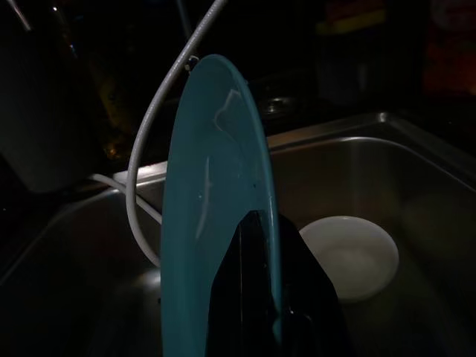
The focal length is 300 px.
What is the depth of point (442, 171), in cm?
33.1
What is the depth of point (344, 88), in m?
0.465
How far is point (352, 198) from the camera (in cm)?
46.1
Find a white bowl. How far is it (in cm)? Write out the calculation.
Position in the image: (349, 256)
Edges: (334, 216), (379, 291)
Size in the image = sqrt((379 - 334)^2 + (291 - 216)^2) = 87 px
Physical size ≈ 12.8 cm
Depth = focal length * physical size / size in the image = 300 * 12.8 / 87 = 44.1 cm
